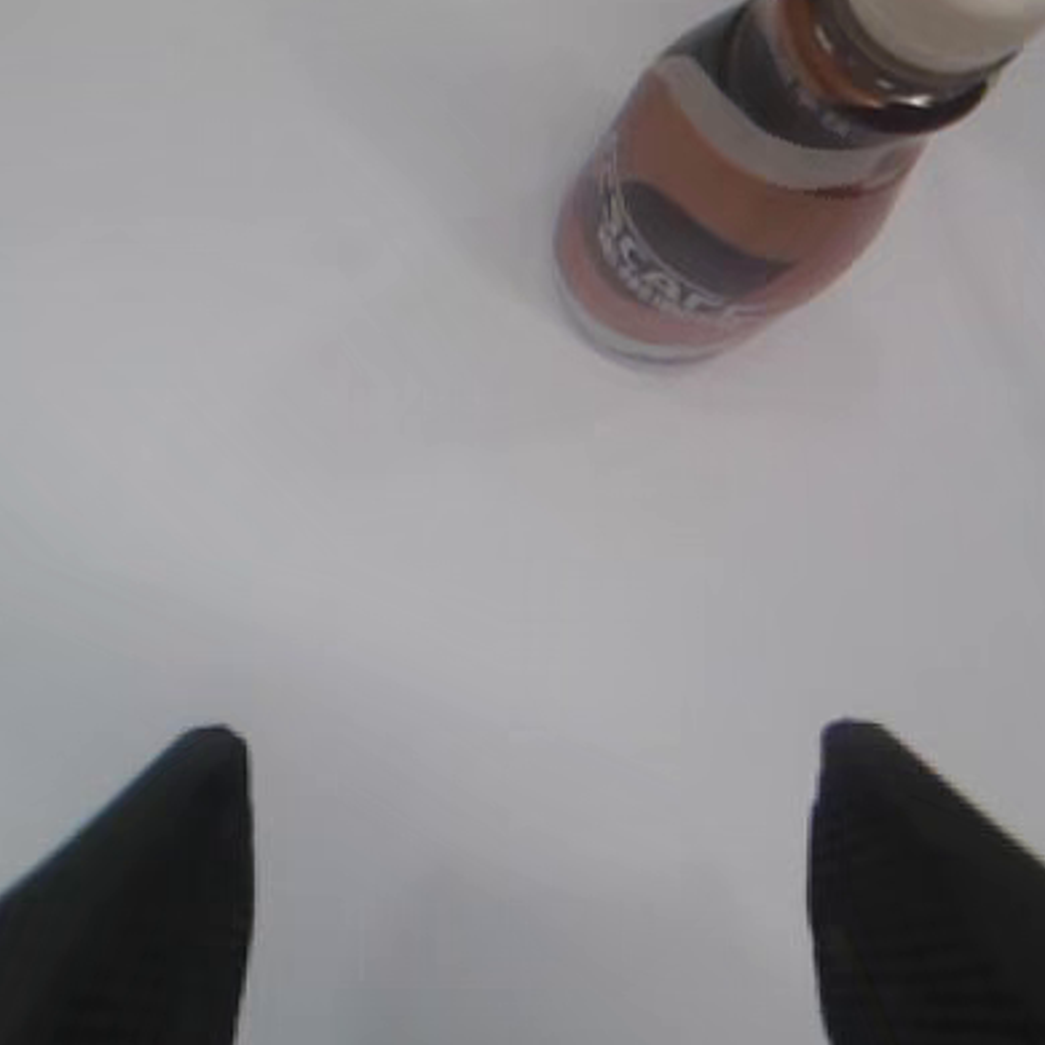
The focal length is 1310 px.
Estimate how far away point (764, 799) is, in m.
0.317
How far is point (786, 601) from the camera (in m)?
0.324
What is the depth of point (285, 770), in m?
0.297
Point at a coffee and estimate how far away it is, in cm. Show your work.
Position in the image: (781, 172)
Endpoints: (725, 13), (912, 169)
Size in the image = sqrt((912 - 725)^2 + (169 - 13)^2) = 244 px
True size ≈ 4.2 cm
Depth = focal length * true size / size in the image = 1310 * 4.2 / 244 = 22.5 cm
